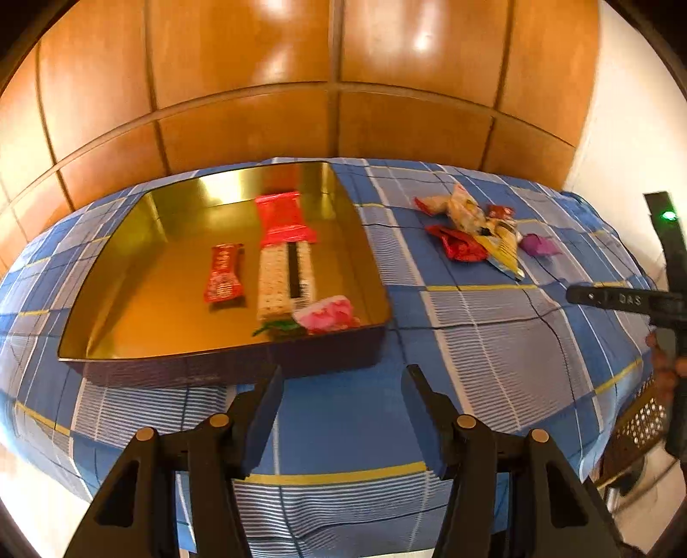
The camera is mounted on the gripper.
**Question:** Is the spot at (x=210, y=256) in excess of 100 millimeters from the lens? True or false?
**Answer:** True.

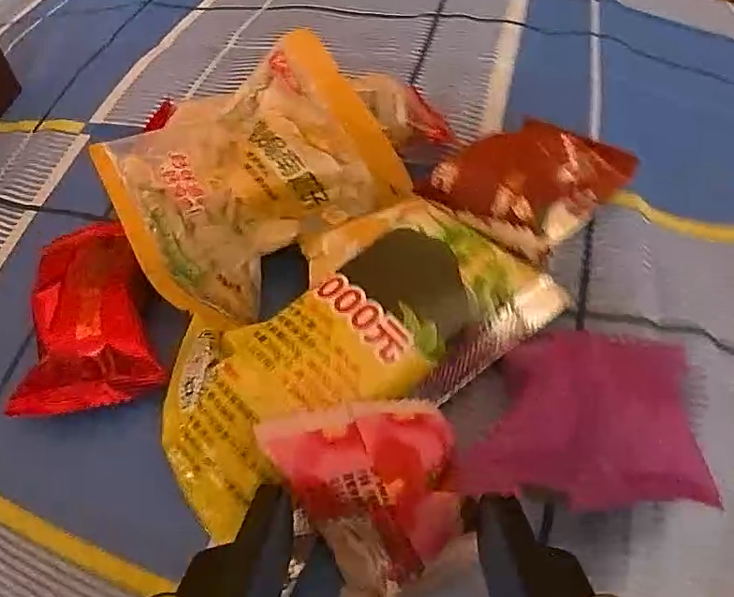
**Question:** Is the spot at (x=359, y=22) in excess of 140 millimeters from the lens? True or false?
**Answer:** True.

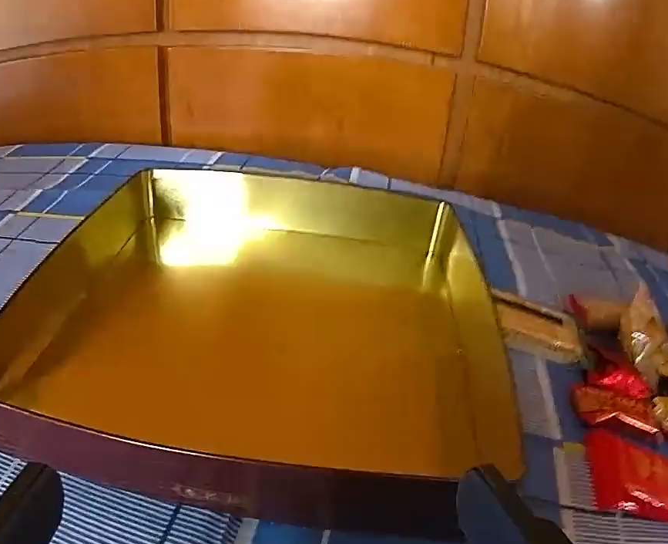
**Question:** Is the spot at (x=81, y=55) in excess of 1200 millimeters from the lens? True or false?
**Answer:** False.

